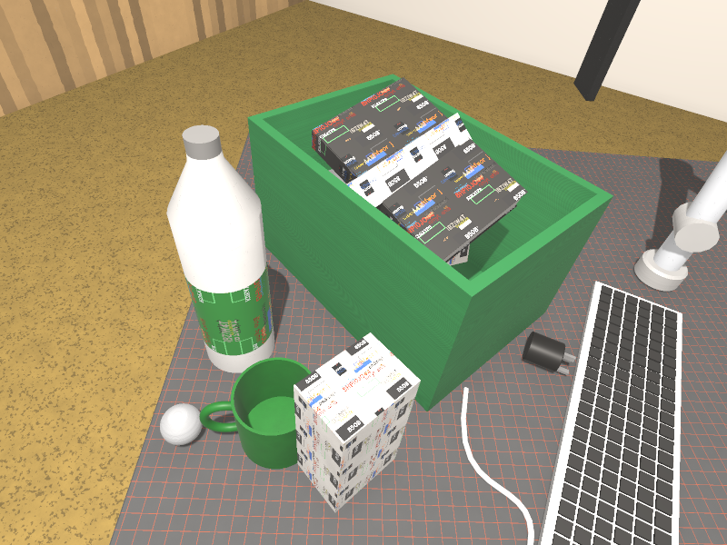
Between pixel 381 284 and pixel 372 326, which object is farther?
pixel 372 326

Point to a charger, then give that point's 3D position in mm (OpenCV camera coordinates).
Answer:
(546, 352), at (241, 106, 605)

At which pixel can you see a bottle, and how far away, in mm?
(223, 253), 435 mm

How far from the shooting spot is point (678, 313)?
27.54 inches

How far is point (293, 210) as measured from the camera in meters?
0.611

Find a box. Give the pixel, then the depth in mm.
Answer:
(352, 418), 371 mm

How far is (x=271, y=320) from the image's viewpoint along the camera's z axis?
57.2cm

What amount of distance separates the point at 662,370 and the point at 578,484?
230mm

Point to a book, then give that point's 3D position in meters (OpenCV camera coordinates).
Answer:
(435, 192), at (0.085, -0.094, 0.540)

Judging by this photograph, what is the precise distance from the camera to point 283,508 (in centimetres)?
48.1

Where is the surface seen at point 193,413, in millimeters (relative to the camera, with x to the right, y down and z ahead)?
(-187, 155, 503)

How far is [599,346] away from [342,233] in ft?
1.301

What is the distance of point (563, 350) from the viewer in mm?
607

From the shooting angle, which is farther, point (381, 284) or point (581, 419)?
point (581, 419)

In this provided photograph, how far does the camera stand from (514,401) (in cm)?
58.9

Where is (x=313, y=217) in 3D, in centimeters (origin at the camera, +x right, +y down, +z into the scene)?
(-6.3, -6.9, 57.6)

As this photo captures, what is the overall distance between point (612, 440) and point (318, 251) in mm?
425

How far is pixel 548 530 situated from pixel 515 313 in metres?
0.235

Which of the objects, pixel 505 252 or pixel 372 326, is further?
pixel 505 252

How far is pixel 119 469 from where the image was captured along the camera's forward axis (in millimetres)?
1186

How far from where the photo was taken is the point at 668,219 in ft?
2.918
